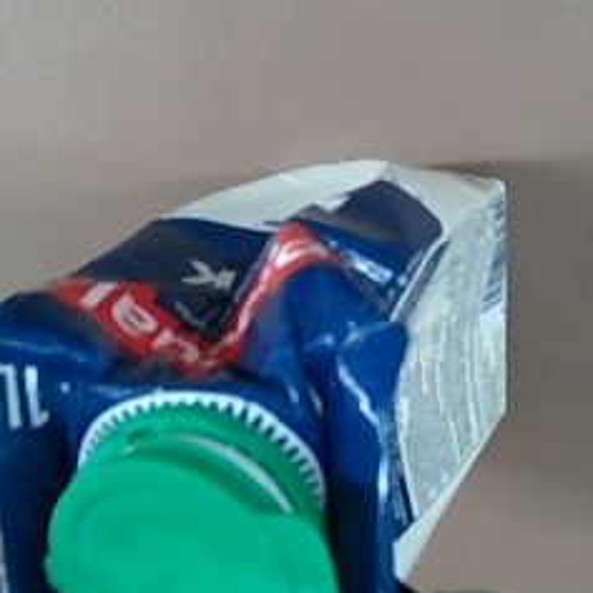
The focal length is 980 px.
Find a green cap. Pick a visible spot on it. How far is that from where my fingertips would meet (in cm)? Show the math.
Where the fingertips would meet: at (221, 539), depth ~ 16.4 cm
Green cap: at (192, 569), depth ~ 11.0 cm
Forward = object depth - fingertip depth = 11.0 - 16.4 = -5.4 cm
Right of the fingertips ~ 0.0 cm
Down from the fingertips ~ -1.6 cm
Straight-line distance = sqrt(forward**2 + right**2 + down**2) = sqrt((-5.4)**2 + 0.0**2 + (-1.6)**2) = 5.6 cm
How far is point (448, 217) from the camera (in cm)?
21.4
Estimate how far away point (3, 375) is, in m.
0.116
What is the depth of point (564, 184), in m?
0.278
